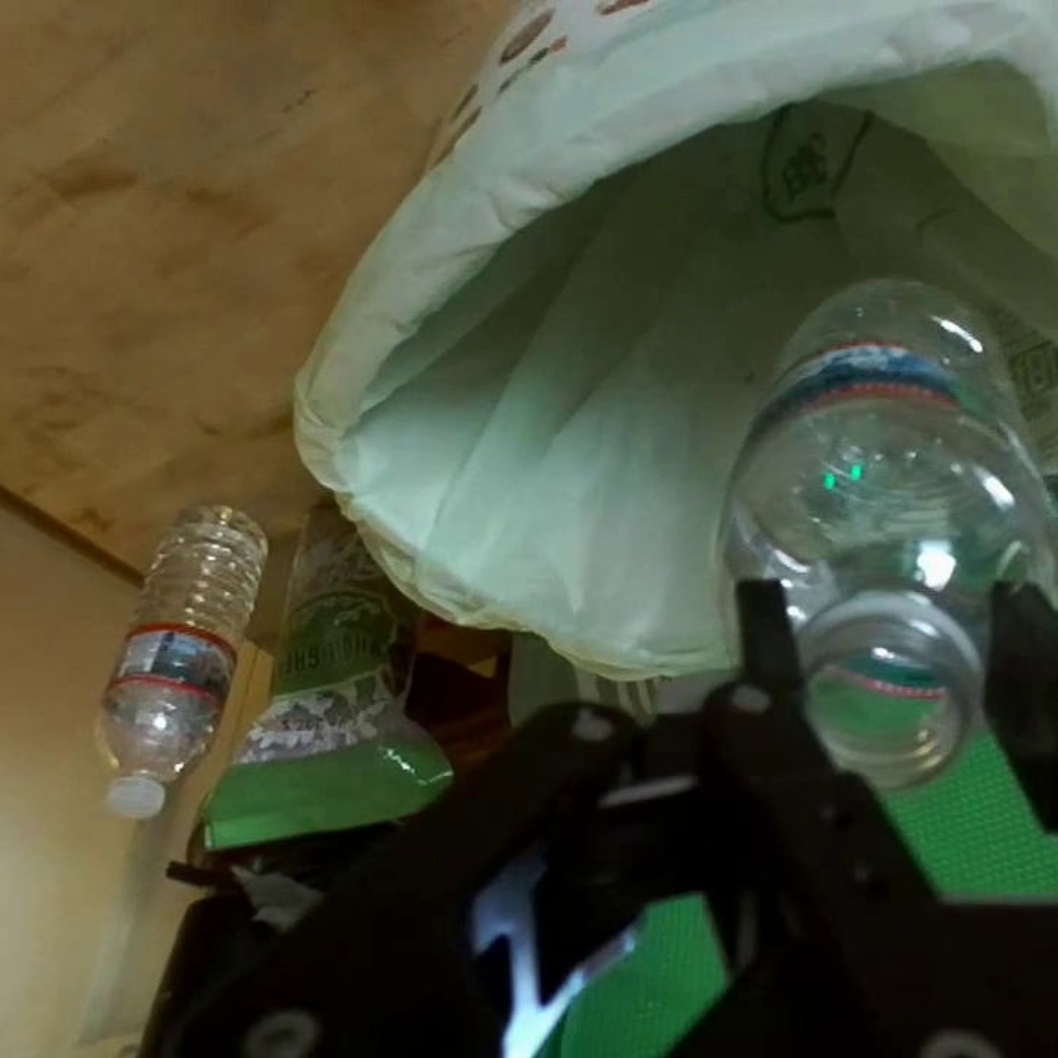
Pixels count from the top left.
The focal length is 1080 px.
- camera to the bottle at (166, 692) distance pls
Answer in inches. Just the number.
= 23.5
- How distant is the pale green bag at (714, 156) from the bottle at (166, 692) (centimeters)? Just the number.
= 41.3
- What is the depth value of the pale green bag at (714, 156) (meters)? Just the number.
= 0.470
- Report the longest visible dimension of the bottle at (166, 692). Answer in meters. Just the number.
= 0.199
